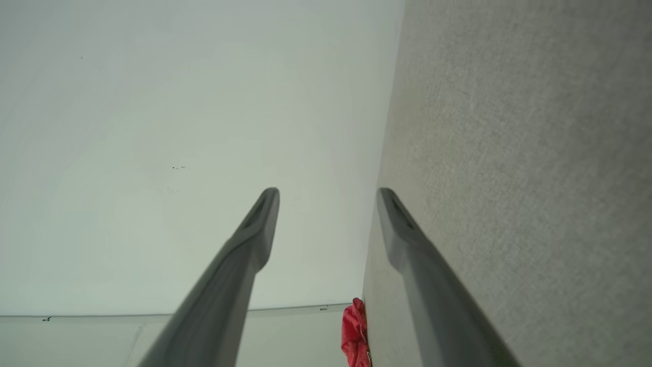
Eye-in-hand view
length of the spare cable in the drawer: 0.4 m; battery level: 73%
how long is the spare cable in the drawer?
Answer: the spare cable is 0.4 m long.
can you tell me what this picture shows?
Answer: a tilted view past two gray gripper fingers, with a speckled grayish surface on the right, a plain pale surface on the left and a crumpled red thing near the bottom.
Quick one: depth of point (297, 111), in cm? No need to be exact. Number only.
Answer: 62
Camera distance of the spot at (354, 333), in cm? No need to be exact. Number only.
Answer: 59
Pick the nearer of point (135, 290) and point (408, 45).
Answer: point (408, 45)
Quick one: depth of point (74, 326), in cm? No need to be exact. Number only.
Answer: 89
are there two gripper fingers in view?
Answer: yes, two gripper fingers come up from the bottom of the picture.
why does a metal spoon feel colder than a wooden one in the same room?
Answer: metal conducts heat away from your hand faster than wood does.
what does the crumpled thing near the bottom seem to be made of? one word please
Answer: fabric
